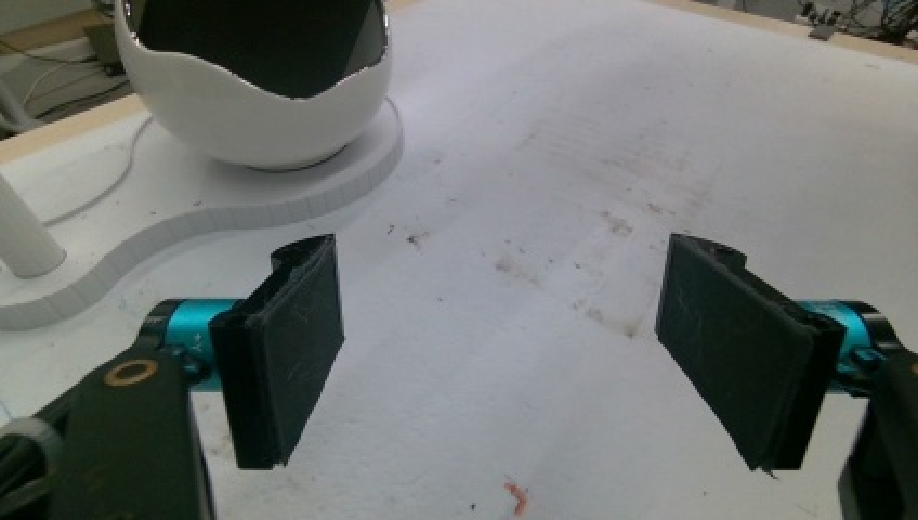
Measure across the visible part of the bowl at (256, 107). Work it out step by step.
Physical span ~ 12.1 cm
Opposite edges: (133, 85), (386, 85)
Apparent span = 386 - 133 = 253 px
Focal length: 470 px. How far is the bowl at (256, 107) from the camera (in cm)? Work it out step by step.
Distance from the camera = focal length * physical span / apparent span = 470 * 12.1 / 253 = 22.5 cm
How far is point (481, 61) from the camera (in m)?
0.416
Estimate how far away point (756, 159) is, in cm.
32.2
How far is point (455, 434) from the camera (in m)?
0.180
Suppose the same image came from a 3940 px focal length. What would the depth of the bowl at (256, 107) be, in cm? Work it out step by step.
Distance from the camera = focal length * physical span / apparent span = 3940 * 12.1 / 253 = 188.4 cm
